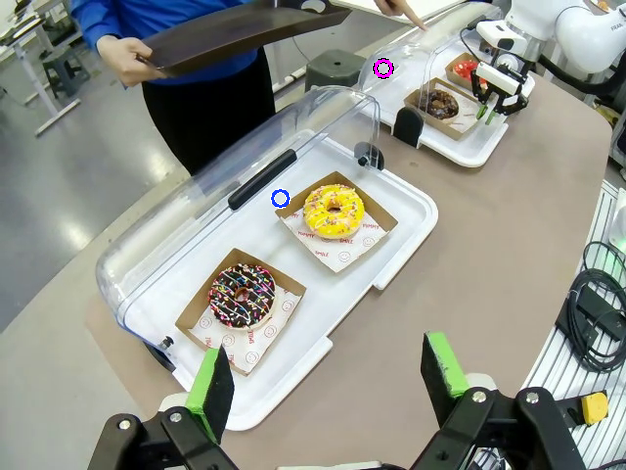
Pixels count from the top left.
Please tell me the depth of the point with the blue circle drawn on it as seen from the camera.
587 millimetres.
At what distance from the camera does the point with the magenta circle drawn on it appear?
578 millimetres.
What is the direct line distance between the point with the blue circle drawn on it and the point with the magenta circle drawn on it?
301 millimetres.
